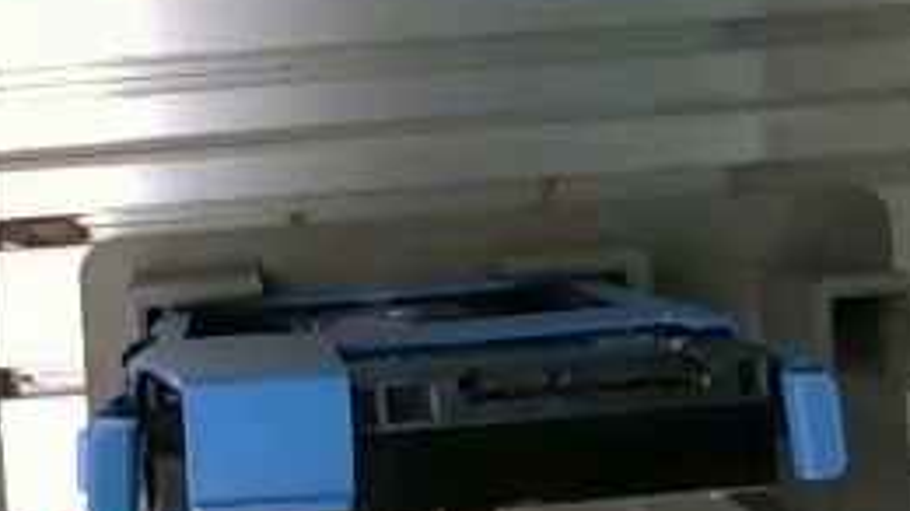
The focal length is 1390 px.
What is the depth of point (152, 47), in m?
0.38
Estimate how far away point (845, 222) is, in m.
0.37
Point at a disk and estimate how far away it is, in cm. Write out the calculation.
Location: (491, 393)
Edges: (89, 429), (826, 378)
Apparent size = √((826 - 89)² + (429 - 378)²) = 739 px
Actual size ≈ 11.2 cm
Depth = focal length × actual size / apparent size = 1390 × 11.2 / 739 = 21.1 cm
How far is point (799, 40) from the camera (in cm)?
37.9
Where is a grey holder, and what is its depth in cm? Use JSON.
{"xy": [841, 274], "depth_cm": 34.4}
